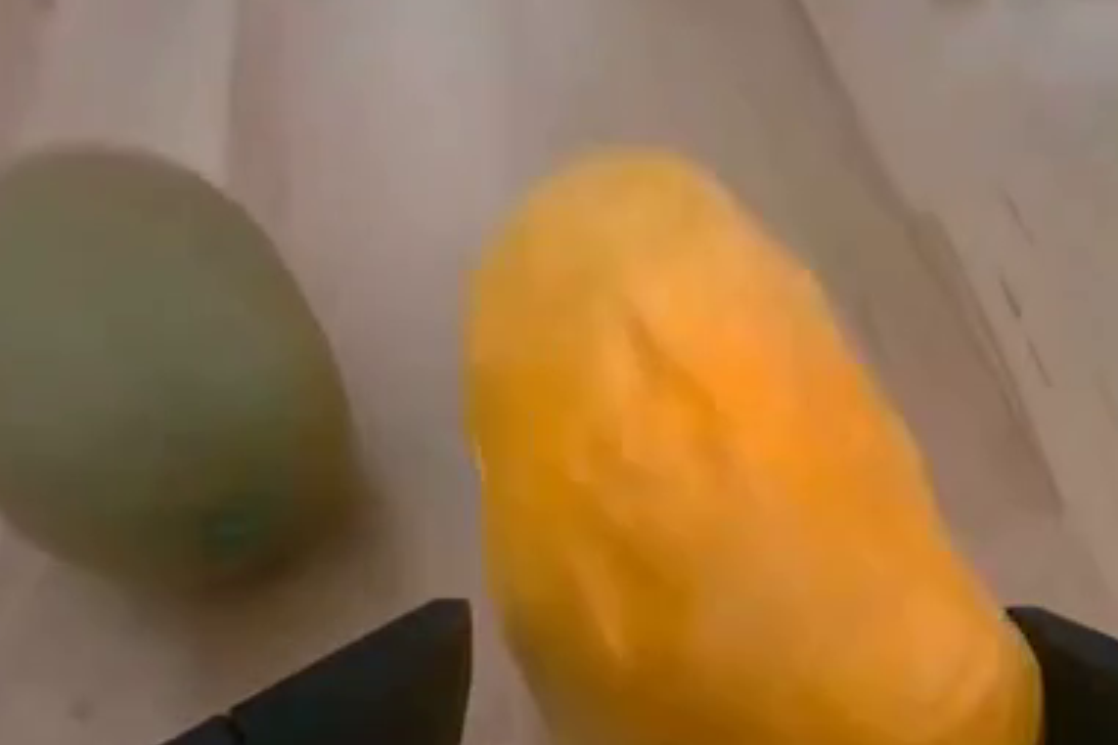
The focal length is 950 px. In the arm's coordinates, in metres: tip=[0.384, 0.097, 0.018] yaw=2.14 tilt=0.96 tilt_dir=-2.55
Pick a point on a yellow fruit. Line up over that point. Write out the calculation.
Yellow fruit: at (729, 529)
Going straight down, the gripper lands at: (755, 636)
Gap right in the image: about -0.004 m
Gap up in the image: about -0.003 m
Image right, in the arm's axes = (cos(yaw), sin(yaw)) = (cos(2.14), sin(2.14)) = (-0.539, 0.842)
Image up, in the arm's axes = (-sin(yaw), cos(yaw)) = (-0.842, -0.539)
Move = gap right * image right + gap up * image up = -0.004 * (-0.539, 0.842) + (-0.003) * (-0.842, -0.539) = (0.005, -0.002) m
Goal = tip + move = (0.384, 0.097) + (0.005, -0.002) = (0.389, 0.095) m
Distance to move = sqrt(0.005^2 + (-0.002)^2) = 0.005 m
Lined up before moving (within 0.02 m)? 0.005 < 0.02, so yes
